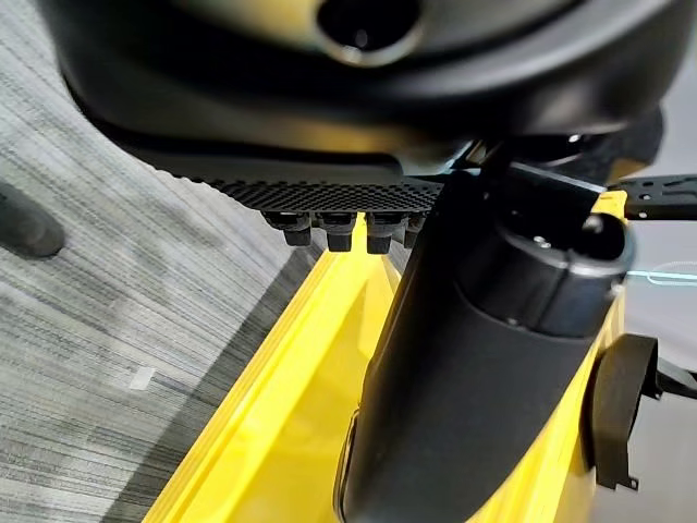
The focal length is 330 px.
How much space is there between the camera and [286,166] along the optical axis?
6.3 cm

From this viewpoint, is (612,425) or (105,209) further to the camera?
(105,209)

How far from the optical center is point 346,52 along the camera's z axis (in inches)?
1.70

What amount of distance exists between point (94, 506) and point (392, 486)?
0.740m

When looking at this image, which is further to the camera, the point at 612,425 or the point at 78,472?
the point at 78,472

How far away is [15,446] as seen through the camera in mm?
463

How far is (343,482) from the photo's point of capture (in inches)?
4.04

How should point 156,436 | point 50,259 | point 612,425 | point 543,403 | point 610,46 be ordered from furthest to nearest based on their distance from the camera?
point 156,436 → point 50,259 → point 612,425 → point 543,403 → point 610,46

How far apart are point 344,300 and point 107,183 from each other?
0.423 meters

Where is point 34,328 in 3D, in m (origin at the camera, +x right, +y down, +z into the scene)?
(-0.474, 0.079, 0.464)

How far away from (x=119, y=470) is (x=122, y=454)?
2.8cm

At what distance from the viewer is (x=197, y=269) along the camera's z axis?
2.004 feet

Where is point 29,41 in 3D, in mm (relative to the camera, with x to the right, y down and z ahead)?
(-441, -306, 413)

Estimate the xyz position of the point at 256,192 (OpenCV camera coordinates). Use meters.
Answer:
(-0.027, -0.020, 0.082)

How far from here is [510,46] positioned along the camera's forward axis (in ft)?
0.132

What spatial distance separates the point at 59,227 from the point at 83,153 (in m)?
0.113

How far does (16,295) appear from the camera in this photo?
1.466ft

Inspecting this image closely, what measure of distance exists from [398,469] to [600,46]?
8.8 centimetres

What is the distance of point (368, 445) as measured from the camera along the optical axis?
8.3cm

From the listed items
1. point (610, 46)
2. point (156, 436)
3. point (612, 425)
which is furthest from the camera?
point (156, 436)

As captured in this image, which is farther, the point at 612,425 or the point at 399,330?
the point at 612,425

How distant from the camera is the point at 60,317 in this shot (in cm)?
48.4
